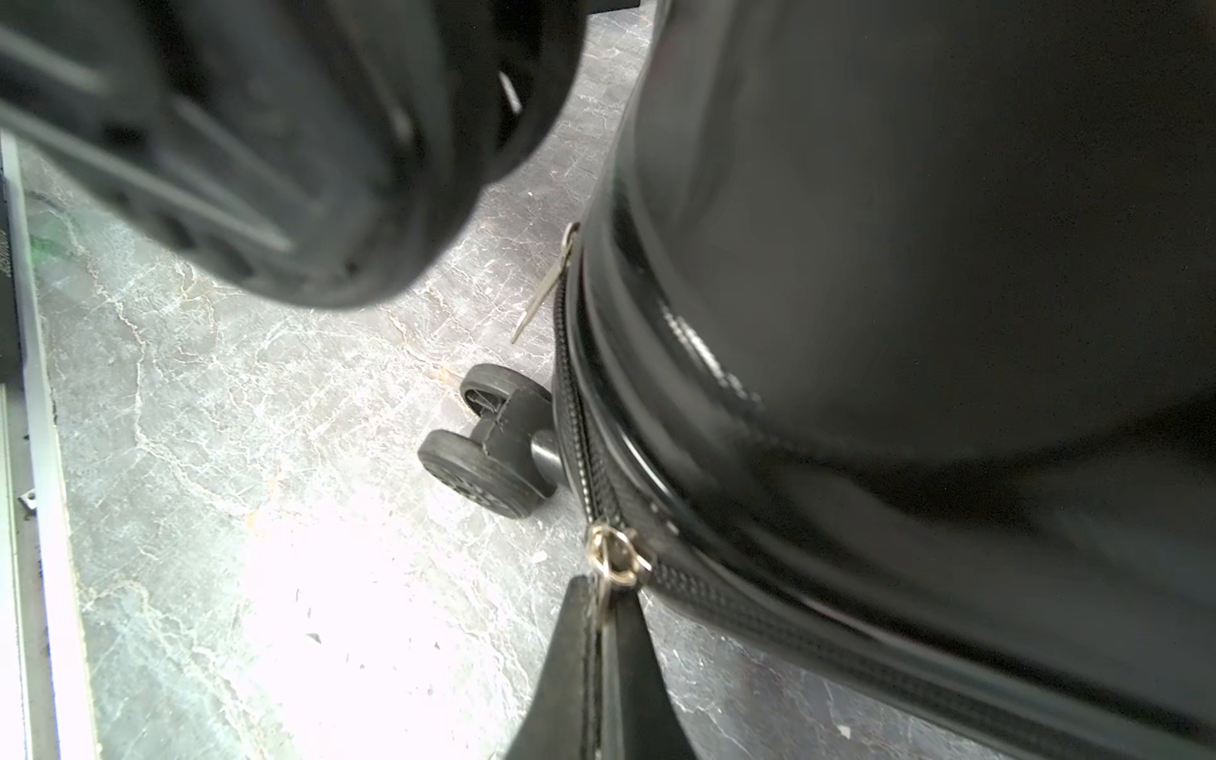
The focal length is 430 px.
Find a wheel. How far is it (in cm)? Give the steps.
Position in the image: (453, 457)
Endpoints: (426, 438), (528, 514)
Span in the image = sqrt((528 - 426)^2 + (514 - 438)^2) = 127 px
Actual span ≈ 5.4 cm
Depth = focal length * actual span / span in the image = 430 * 5.4 / 127 = 18.3 cm
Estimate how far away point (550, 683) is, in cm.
6.7
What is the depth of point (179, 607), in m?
0.18
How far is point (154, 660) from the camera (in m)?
0.17
